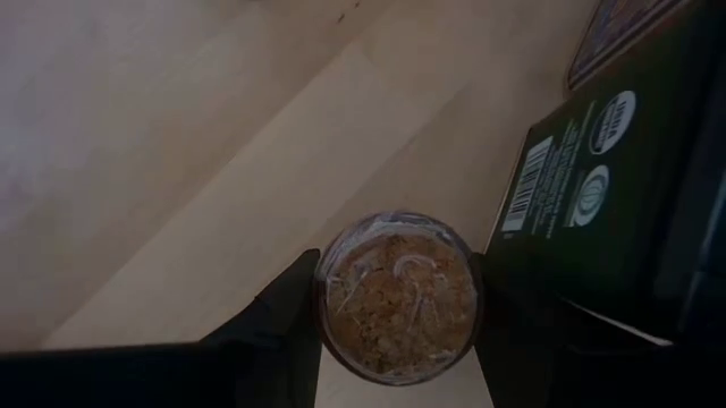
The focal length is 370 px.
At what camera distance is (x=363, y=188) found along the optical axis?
13.0cm

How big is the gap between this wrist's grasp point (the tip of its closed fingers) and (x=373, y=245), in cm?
3.1

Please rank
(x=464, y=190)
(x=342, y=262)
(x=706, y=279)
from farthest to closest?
(x=464, y=190)
(x=342, y=262)
(x=706, y=279)

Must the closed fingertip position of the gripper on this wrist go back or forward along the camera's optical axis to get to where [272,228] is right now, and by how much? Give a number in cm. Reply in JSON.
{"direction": "forward", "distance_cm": 2.2}

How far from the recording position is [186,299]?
5.21 inches

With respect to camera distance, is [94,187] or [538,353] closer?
[538,353]

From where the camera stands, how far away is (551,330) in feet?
0.207

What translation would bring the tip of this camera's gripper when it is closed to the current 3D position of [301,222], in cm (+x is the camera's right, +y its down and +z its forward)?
(-3.3, -1.4, 2.1)

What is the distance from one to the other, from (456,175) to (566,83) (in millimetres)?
50

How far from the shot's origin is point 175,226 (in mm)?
134

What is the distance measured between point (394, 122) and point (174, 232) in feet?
0.293

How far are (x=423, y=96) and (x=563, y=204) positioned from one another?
0.213 feet

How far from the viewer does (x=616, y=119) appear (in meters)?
0.074

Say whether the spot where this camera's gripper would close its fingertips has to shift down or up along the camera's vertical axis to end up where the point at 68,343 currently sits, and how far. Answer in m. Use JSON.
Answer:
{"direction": "down", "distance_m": 0.032}

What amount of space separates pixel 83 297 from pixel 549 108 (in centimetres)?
18.2

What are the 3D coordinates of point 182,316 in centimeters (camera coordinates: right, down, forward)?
(-6.6, 4.0, 13.2)

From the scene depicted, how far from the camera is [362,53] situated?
0.132 metres

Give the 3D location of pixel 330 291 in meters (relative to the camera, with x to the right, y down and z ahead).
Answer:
(-0.008, 0.018, 0.080)

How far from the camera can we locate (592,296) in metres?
0.065

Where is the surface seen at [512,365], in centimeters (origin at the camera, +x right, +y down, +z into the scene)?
(3.0, 3.3, 7.5)

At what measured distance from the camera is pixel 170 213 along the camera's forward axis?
13.4 cm

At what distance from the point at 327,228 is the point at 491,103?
72 millimetres

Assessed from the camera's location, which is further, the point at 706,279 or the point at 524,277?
the point at 524,277

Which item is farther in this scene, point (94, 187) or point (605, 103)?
point (94, 187)

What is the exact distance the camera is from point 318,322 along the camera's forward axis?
0.264 ft

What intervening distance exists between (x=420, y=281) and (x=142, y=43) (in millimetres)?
138

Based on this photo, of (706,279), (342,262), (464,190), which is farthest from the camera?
(464,190)
